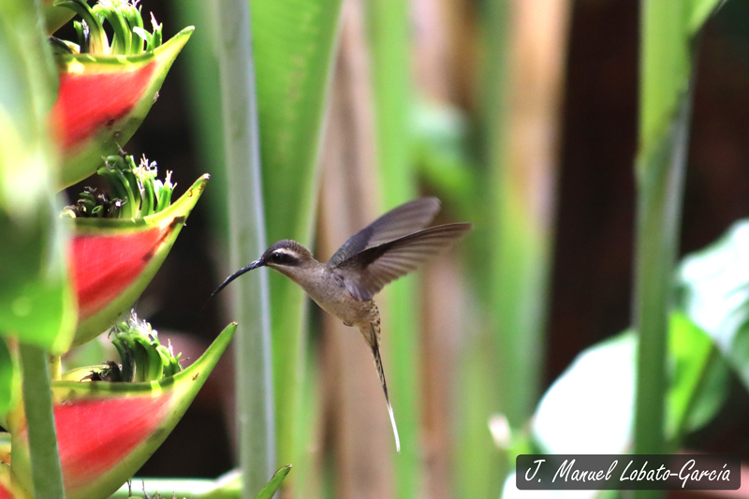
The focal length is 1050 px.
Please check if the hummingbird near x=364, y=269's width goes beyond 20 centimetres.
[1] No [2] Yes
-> 1
